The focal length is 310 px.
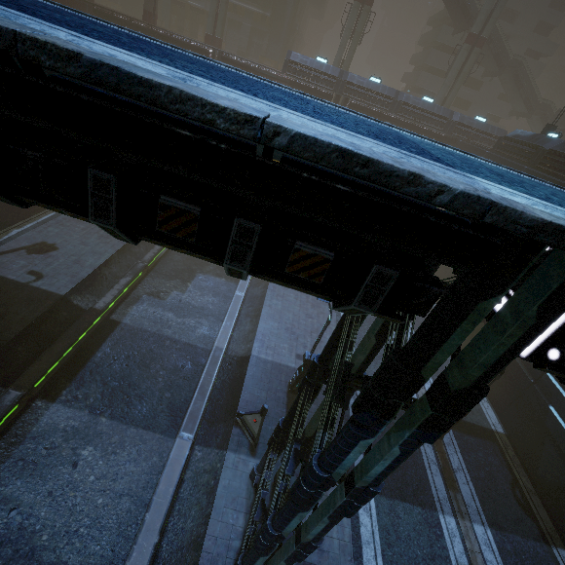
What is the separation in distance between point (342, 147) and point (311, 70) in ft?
117

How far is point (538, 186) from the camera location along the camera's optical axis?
411cm

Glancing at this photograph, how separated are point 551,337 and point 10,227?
2471 centimetres

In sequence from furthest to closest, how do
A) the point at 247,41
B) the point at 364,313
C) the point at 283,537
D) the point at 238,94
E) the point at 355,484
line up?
the point at 247,41 > the point at 283,537 > the point at 355,484 > the point at 364,313 > the point at 238,94

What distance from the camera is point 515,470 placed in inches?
627

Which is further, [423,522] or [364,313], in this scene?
[423,522]

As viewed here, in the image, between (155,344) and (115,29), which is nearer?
(115,29)

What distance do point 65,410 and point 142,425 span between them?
305 cm

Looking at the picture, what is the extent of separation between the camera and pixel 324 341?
19.1m

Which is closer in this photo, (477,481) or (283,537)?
(283,537)

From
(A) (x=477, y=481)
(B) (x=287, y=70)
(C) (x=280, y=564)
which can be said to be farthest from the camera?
(B) (x=287, y=70)

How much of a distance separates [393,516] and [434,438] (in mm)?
10084

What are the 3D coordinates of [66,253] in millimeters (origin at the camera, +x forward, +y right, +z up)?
(18000, -12765, 1714)

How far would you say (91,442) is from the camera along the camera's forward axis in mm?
11830

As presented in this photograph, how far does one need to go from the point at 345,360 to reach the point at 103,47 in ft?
19.0

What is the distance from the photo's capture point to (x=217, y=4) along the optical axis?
36.7 metres

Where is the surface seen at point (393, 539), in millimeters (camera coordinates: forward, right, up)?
(11638, 3983, -9285)

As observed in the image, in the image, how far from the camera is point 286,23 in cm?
4833

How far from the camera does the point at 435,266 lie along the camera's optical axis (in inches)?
244

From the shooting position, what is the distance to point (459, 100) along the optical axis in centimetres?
5121

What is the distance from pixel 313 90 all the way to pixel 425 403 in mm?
34497

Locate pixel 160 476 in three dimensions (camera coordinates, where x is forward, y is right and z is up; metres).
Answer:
(11.09, -4.35, -6.88)

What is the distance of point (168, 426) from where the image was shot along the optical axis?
1324 centimetres
